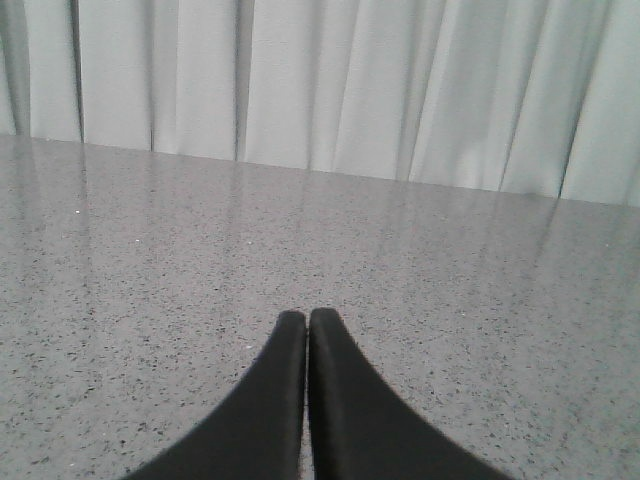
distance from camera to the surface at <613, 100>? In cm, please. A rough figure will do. roughly 71 cm
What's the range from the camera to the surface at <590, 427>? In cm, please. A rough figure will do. roughly 29 cm
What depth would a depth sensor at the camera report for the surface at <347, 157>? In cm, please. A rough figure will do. roughly 77 cm
